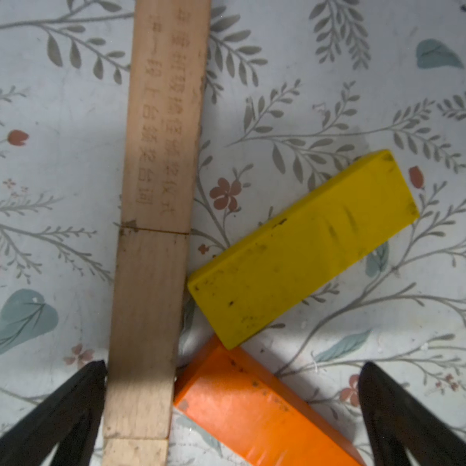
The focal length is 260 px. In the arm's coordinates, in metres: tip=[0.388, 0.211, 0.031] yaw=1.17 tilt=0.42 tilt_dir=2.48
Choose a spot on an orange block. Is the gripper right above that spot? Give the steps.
Orange block: pixel (256, 411)
Going straight down, the gripper lands at: (234, 367)
Offset right in the image: about 0.010 m
Offset up in the image: about -0.018 m
Image right, in the arm's axes = (cos(yaw), sin(yaw)) = (cos(1.17), sin(1.17)) = (0.390, 0.921)
Image up, in the arm's axes = (-sin(yaw), cos(yaw)) = (-0.921, 0.390)
Move = offset right * image right + offset up * image up = 0.010 * (0.390, 0.921) + (-0.018) * (-0.921, 0.390) = (0.020, 0.002) m
New position = tip + move = (0.388, 0.211) + (0.020, 0.002) = (0.408, 0.213) m
Distance to move = sqrt(0.020^2 + 0.002^2) = 0.02010 m
Lined up (within 0.02 m)? 0.02010 >= 0.02, so no
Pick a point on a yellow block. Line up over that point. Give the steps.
Yellow block: pixel (305, 246)
Going straight down, the gripper lands at: (234, 367)
Offset right in the image: about 0.027 m
Offset up in the image: about 0.045 m
Image right, in the arm's axes = (cos(yaw), sin(yaw)) = (cos(1.17), sin(1.17)) = (0.390, 0.921)
Image up, in the arm's axes = (-sin(yaw), cos(yaw)) = (-0.921, 0.390)
Move = offset right * image right + offset up * image up = 0.027 * (0.390, 0.921) + 0.045 * (-0.921, 0.390) = (-0.031, 0.042) m
New position = tip + move = (0.388, 0.211) + (-0.031, 0.042) = (0.357, 0.253) m
Distance to move = sqrt((-0.031)^2 + 0.042^2) = 0.052 m
Lined up to begin with (within 0.02 m)? 0.052 >= 0.02, so no
